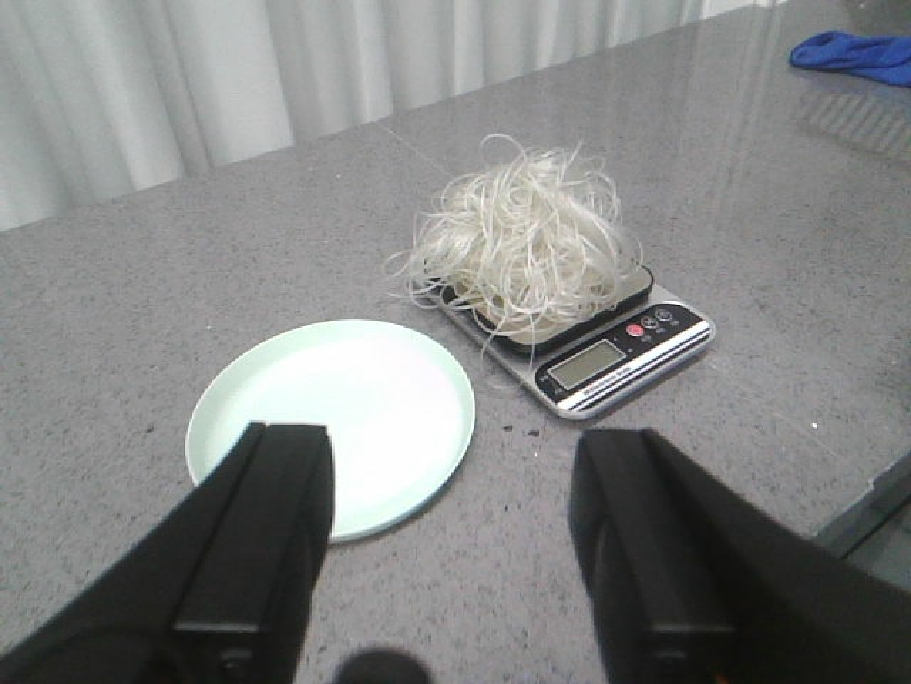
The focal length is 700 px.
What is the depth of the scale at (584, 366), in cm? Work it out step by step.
Real size ≈ 15.8 cm
Edges: (502, 364), (714, 323)
Apparent size = √((714 − 502)² + (364 − 323)²) = 216 px
Distance = focal length × real size / apparent size = 700 × 15.8 / 216 = 51.2 cm
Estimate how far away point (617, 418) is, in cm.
46.7
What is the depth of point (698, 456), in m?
0.44
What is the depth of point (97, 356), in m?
0.54
